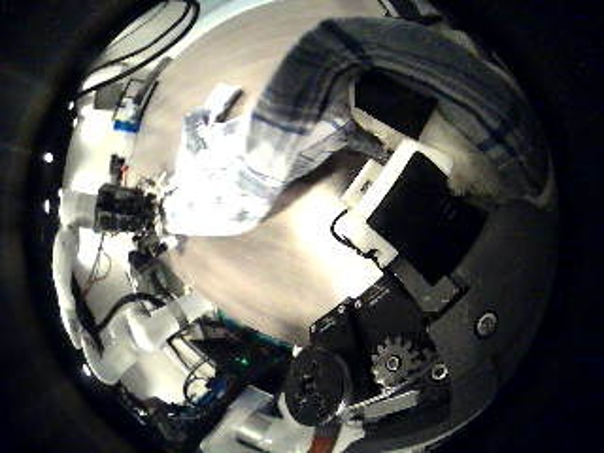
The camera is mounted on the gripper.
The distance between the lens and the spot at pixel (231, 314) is 29.8 cm.
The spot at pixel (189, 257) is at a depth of 32.2 cm.
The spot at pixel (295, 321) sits 23.5 cm from the camera.
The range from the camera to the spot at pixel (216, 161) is 22.4 cm.
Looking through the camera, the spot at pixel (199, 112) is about 22.0 cm away.
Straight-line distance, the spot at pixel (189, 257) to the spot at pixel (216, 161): 26.9 cm.
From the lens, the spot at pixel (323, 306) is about 21.2 cm away.
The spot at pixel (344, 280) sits 19.5 cm from the camera.
